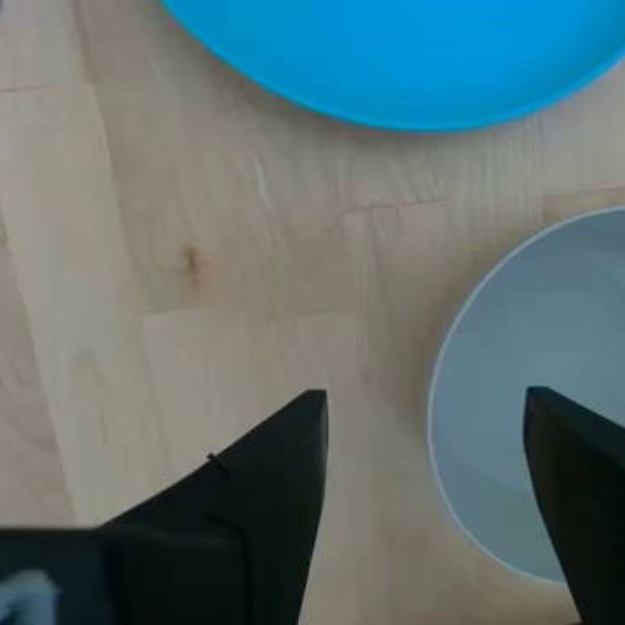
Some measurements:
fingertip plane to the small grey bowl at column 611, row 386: 0.147 meters
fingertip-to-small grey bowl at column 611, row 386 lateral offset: Right: 0.106 meters
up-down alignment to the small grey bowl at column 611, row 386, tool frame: Down: 0.072 meters
